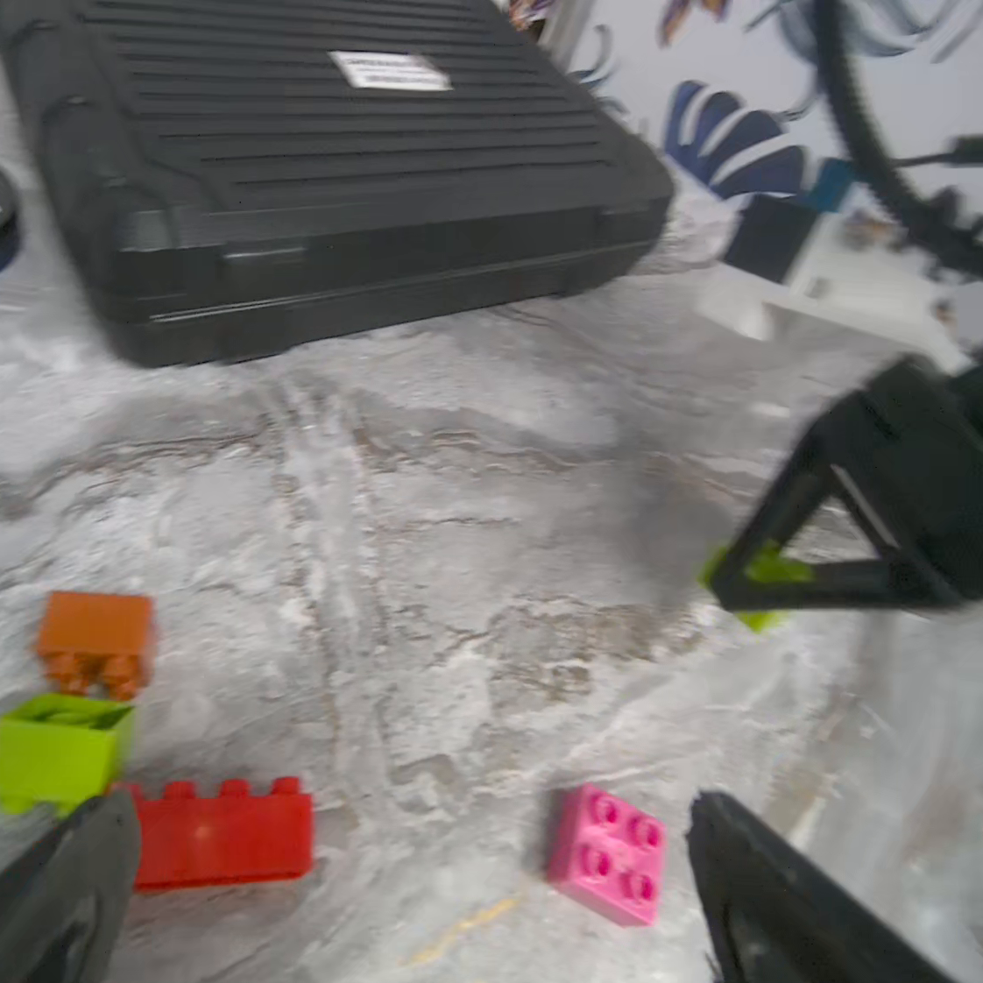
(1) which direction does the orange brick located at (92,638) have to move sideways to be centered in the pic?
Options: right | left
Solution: right
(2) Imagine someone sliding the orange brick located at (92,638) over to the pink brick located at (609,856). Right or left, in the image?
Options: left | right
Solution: right
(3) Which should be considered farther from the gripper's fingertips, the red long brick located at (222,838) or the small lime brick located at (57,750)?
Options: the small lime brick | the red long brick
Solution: the small lime brick
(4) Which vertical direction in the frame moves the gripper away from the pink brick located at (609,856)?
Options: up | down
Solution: up
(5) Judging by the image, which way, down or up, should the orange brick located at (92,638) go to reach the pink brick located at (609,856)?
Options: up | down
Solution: down
